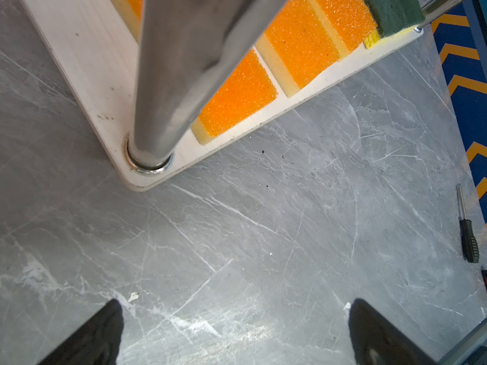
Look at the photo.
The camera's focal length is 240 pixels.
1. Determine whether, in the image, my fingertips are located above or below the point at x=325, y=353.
above
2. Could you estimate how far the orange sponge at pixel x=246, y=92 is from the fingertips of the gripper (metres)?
~0.134 m
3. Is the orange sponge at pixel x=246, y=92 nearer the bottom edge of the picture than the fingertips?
no
